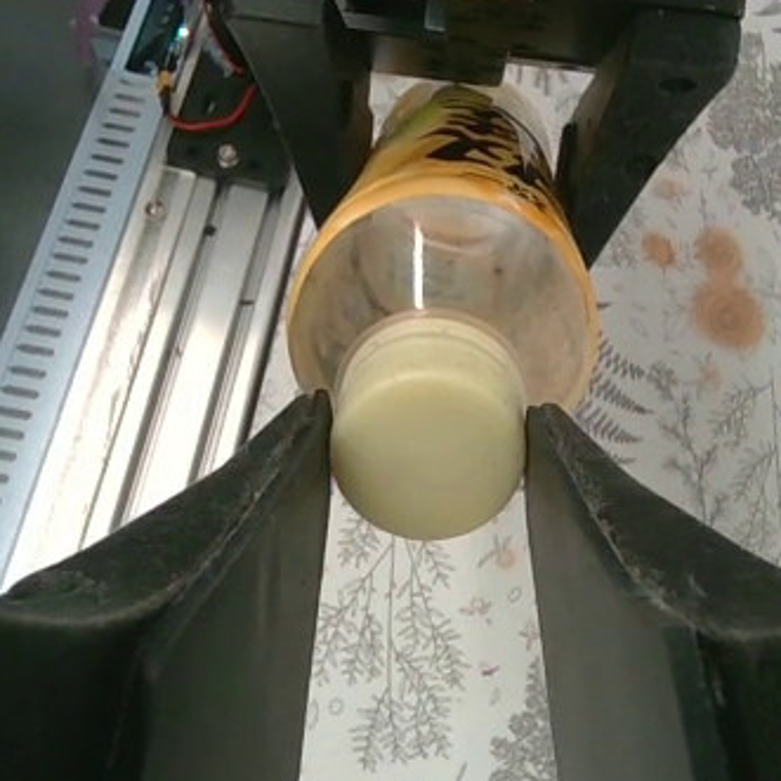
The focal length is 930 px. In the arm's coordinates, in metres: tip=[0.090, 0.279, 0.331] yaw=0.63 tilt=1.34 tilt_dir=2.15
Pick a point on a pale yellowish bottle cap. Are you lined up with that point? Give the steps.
Pale yellowish bottle cap: pixel (428, 423)
Spot straight below the gripper: (425, 422)
Gap right in the image ≈ -0.002 m
Gap up in the image ≈ -0.004 m
Image right, in the arm's axes = (cos(yaw), sin(yaw)) = (cos(0.63), sin(0.63)) = (0.808, 0.589)
Image up, in the arm's axes = (-sin(yaw), cos(yaw)) = (-0.589, 0.808)
Move = gap right × image right + gap up × image up = -0.002 × (0.808, 0.589) + (-0.004) × (-0.589, 0.808) = (0.001, -0.004) m
Target = tip + move = (0.090, 0.279) + (0.001, -0.004) = (0.091, 0.275) m
Length of the move = √(0.001² + (-0.004)²) = 0.004 m
Lined up (within 0.02 m)? 0.004 < 0.02, so yes
